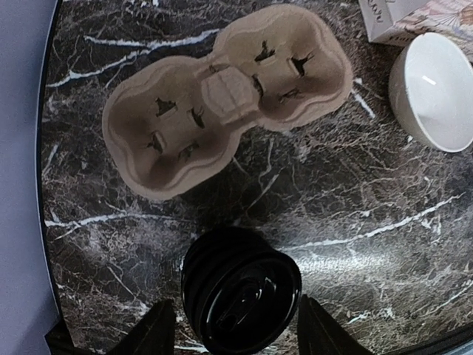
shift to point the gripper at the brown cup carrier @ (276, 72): 4.1 cm to the right; 8.8 cm up
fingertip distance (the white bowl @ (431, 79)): 29.9 cm
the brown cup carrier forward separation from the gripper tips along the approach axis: 18.4 cm
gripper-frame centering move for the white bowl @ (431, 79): 22.1 cm to the right; 10.4 cm up
